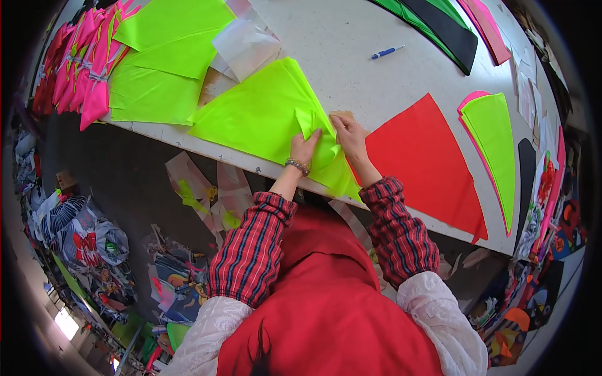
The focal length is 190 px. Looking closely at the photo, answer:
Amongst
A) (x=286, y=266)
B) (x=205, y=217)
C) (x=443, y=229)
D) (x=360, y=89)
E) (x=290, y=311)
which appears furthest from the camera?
(x=205, y=217)

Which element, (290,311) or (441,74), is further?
(441,74)

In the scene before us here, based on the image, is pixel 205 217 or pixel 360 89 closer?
pixel 360 89

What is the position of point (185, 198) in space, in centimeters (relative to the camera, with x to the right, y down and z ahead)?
(-85.9, 11.5, 130.8)

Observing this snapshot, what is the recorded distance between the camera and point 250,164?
19.90 inches

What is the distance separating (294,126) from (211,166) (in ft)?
3.24

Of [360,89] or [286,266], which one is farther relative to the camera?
[360,89]

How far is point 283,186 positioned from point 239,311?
0.834 ft

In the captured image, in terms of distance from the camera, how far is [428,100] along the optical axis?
1.478 ft

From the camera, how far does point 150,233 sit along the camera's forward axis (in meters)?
1.43

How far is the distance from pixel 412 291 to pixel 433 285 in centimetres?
3.4

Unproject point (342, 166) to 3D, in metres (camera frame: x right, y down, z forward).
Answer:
(0.119, -0.047, 0.511)

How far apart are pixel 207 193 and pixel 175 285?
103.0cm

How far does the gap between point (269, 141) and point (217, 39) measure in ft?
0.97

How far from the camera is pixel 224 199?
1.32m

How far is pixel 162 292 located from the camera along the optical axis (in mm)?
1460

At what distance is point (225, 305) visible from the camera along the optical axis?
0.663 ft

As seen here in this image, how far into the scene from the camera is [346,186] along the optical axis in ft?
1.72

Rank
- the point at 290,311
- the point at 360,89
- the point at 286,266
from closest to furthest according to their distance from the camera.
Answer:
1. the point at 290,311
2. the point at 286,266
3. the point at 360,89

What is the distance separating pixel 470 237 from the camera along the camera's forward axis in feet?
1.98

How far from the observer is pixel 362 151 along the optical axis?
1.289 feet

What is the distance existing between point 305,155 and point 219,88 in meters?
0.30

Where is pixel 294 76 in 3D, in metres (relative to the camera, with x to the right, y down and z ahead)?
(-0.009, -0.272, 0.438)
